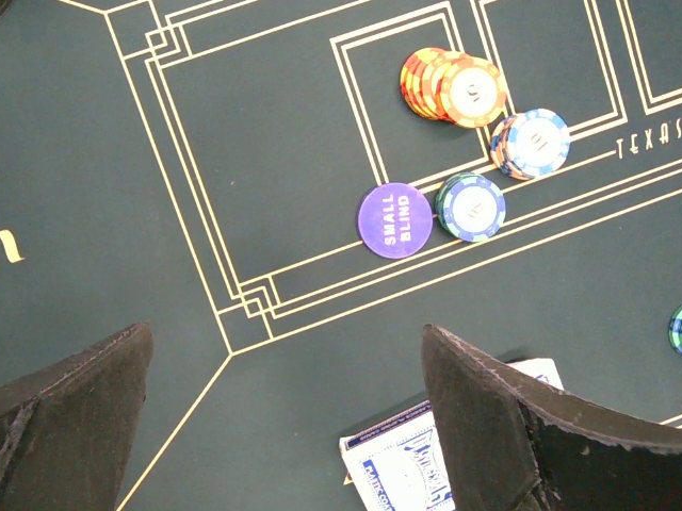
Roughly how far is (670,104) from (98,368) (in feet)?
1.20

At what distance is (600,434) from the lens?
0.218 feet

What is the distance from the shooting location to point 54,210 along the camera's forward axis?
10.31 inches

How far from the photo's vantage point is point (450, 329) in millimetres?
302

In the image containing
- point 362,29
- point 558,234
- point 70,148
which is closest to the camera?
point 70,148

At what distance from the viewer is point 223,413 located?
285mm

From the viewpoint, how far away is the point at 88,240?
266 mm

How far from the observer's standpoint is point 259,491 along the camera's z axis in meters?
0.29

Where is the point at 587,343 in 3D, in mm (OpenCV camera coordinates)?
(165, 59, 317)

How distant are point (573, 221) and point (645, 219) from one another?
0.05 metres

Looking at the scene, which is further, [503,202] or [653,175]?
[653,175]

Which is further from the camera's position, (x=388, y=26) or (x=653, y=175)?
(x=653, y=175)

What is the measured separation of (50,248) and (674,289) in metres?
0.41

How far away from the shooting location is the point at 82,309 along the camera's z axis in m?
0.27

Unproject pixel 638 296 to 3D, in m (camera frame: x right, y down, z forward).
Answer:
(0.200, 0.028, 0.320)

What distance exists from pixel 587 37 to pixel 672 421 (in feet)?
0.87

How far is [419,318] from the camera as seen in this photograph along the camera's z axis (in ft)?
0.98

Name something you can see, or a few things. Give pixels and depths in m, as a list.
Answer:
- purple small-blind disc (394, 220): 0.288 m
- blue-backed cards (401, 463): 0.283 m
